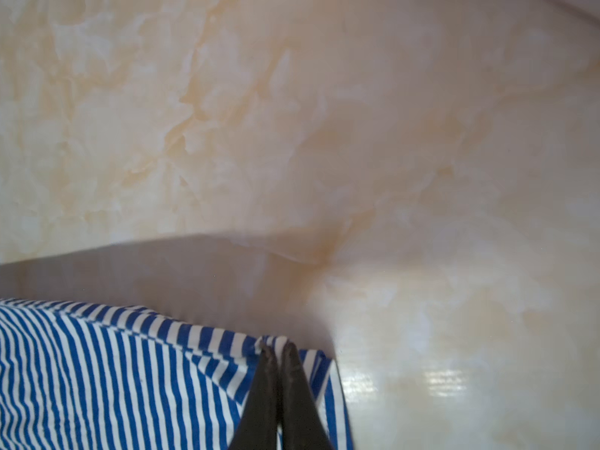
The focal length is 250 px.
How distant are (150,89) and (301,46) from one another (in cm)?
8.4

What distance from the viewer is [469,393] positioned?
125mm

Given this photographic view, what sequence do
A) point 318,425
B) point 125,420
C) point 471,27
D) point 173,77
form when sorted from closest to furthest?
point 318,425, point 471,27, point 173,77, point 125,420

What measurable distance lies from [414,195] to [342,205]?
3.2cm

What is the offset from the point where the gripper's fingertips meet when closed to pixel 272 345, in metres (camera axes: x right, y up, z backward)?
(-0.006, -0.013, -0.039)

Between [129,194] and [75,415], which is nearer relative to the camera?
[129,194]

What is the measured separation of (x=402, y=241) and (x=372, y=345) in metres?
0.050

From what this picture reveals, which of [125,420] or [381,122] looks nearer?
[381,122]

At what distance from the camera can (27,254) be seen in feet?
0.519

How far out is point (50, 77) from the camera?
139mm

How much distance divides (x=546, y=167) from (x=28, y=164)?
0.280m

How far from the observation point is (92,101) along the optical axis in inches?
5.36

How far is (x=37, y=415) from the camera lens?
0.559ft

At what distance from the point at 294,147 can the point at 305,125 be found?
1.1cm

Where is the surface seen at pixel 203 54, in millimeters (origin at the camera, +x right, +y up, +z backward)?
(-50, 82, -123)

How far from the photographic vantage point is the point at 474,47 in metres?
0.105

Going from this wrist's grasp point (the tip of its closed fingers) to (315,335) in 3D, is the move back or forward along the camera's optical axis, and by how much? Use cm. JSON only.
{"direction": "forward", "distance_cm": 3.7}

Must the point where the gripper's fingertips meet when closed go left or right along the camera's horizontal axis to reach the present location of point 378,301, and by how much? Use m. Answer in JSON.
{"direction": "right", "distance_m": 0.046}

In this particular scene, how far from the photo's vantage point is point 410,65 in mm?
110

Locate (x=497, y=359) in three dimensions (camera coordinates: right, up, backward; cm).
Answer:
(8.6, -5.5, -12.1)

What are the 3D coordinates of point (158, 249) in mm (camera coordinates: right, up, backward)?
(-83, -14, -141)

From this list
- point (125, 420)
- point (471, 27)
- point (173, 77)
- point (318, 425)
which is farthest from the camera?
point (125, 420)

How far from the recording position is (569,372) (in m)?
0.117

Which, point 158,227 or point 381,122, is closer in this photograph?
point 381,122

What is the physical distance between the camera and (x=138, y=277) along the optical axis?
146mm

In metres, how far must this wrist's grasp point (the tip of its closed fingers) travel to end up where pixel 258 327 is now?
0.044

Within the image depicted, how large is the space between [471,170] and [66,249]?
0.231m
